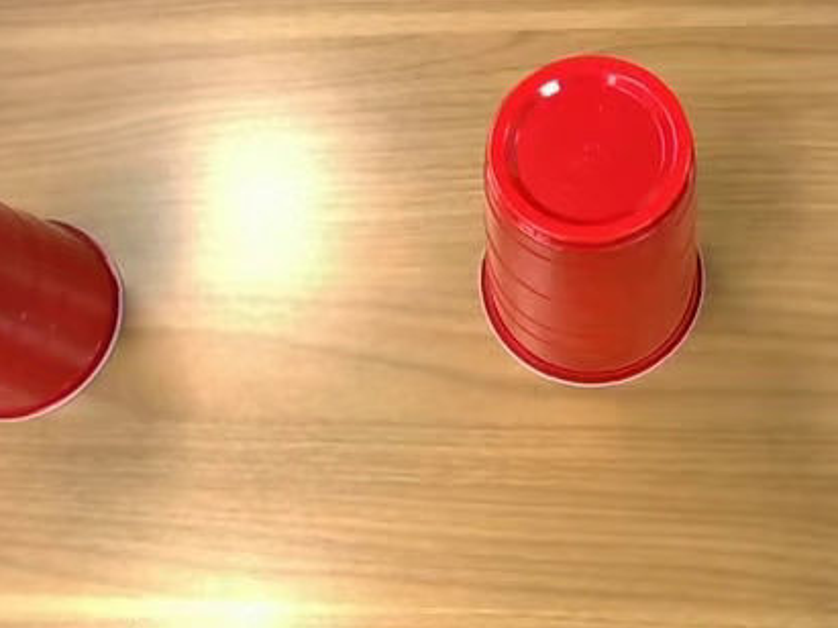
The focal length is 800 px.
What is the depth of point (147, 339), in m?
0.353
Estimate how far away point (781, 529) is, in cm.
31.6
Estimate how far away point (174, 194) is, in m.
0.366
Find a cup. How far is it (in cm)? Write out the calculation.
Location: (594, 272)
Edge pixels: (486, 220), (696, 220)
Span in pixels = 696 - 486 = 210 px
Actual span ≈ 6.7 cm
Depth = focal length × actual span / span in pixels = 800 × 6.7 / 210 = 25.5 cm
